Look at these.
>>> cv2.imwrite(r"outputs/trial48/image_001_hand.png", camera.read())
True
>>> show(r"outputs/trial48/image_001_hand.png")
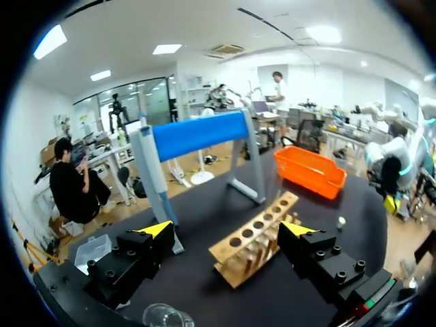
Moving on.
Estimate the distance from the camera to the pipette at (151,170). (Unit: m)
0.23
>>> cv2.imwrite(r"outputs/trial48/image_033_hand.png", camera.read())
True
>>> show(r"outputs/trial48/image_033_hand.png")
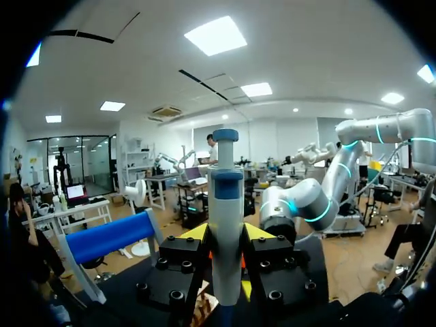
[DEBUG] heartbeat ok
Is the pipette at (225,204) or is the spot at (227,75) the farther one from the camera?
spot at (227,75)
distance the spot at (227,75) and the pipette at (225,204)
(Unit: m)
2.74
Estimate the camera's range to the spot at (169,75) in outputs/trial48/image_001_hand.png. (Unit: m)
4.21
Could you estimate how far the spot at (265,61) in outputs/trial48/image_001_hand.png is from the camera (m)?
3.85
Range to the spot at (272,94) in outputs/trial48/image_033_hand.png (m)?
2.99
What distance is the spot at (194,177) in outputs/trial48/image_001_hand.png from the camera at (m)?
2.03
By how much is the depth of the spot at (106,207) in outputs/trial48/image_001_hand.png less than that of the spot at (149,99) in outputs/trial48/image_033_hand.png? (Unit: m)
1.54
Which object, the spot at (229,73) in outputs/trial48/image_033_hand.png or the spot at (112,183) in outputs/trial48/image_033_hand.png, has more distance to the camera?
spot at (112,183) in outputs/trial48/image_033_hand.png
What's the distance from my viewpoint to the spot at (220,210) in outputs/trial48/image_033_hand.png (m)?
0.09
